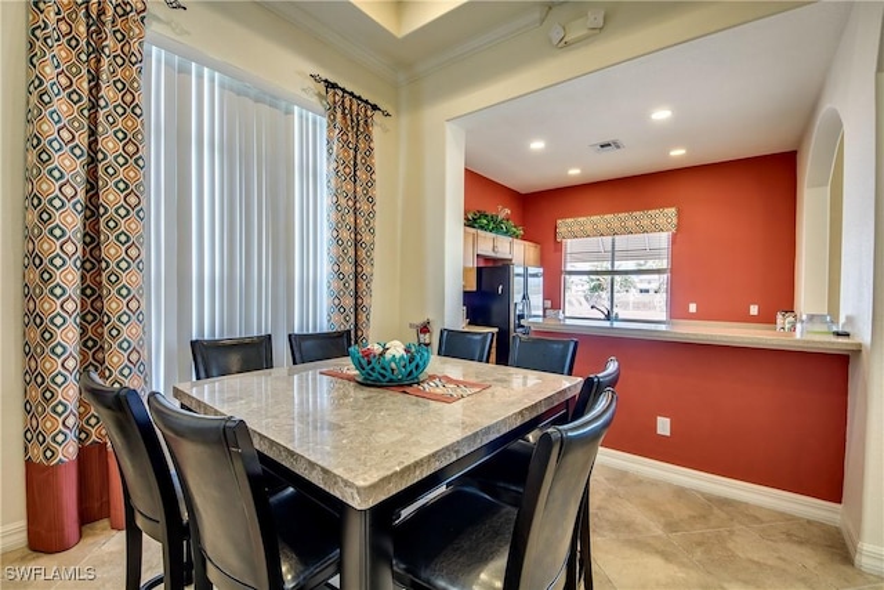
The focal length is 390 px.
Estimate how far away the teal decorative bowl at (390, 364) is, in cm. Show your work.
Edges: (350, 360), (431, 357)
Actual size ~ 32.5 cm
Size in pixels = sqrt((431 - 350)**2 + (360 - 357)**2) = 81 px
Depth = focal length * actual size / size in pixels = 390 * 32.5 / 81 = 156.5 cm
